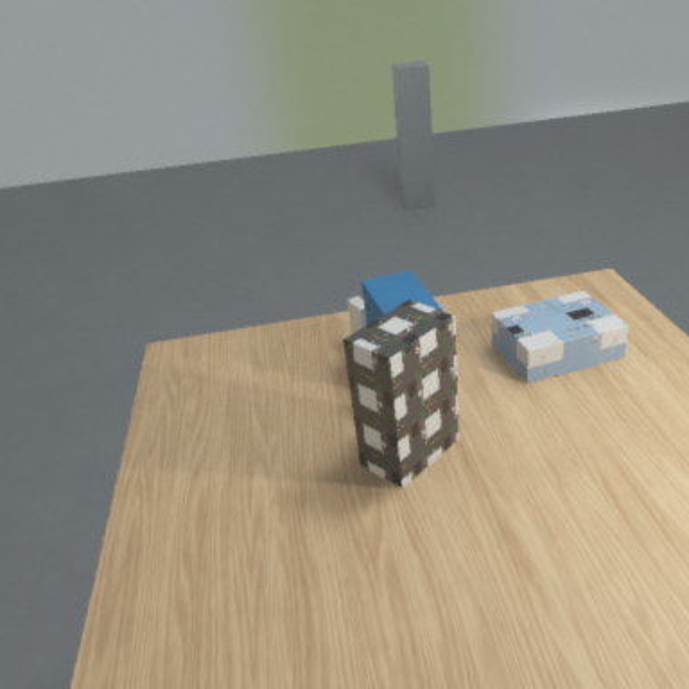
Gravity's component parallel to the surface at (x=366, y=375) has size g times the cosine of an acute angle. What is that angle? 0°
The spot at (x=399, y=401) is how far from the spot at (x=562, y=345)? 29.6cm
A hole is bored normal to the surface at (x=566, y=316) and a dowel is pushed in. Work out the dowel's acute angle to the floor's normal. 0°
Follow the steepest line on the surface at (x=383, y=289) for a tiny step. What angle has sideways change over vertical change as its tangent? 89°
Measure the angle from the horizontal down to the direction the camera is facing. 31°
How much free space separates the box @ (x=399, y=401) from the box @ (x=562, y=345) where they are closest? 14.5cm
